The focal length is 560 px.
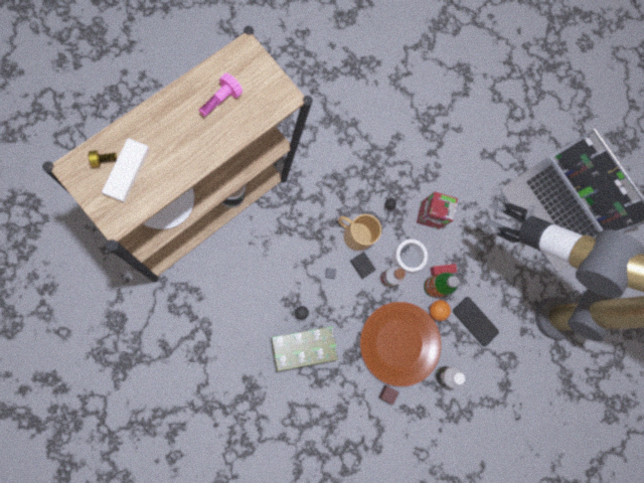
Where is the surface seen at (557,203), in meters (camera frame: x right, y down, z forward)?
(0.751, -0.120, 1.781)

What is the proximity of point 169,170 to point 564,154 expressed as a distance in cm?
127.1

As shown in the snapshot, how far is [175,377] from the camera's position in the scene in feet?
5.002

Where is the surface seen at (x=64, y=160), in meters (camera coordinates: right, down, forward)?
(-0.471, -0.148, 1.025)

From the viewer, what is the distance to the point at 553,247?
1237mm

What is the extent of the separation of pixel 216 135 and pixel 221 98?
0.071m

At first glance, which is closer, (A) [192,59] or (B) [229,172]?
(B) [229,172]

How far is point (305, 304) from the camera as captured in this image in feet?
5.295

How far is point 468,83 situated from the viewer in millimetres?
1822

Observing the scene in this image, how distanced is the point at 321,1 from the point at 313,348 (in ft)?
3.588

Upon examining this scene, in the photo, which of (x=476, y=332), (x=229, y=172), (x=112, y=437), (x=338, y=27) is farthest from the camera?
(x=338, y=27)

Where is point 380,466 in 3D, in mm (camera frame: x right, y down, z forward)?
(165, 630, 1567)

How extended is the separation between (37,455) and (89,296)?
1.382 feet

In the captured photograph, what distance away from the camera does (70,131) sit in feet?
5.240

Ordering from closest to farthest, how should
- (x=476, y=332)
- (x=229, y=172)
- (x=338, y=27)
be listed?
1. (x=229, y=172)
2. (x=476, y=332)
3. (x=338, y=27)

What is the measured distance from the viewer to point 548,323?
1682mm

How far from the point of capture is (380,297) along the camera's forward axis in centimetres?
165.2

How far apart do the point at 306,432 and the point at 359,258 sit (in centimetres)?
51.2

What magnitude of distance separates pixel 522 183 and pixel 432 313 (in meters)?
0.525

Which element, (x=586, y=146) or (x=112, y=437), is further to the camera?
(x=586, y=146)

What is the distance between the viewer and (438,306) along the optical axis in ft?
5.316

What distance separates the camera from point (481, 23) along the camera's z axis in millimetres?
1868
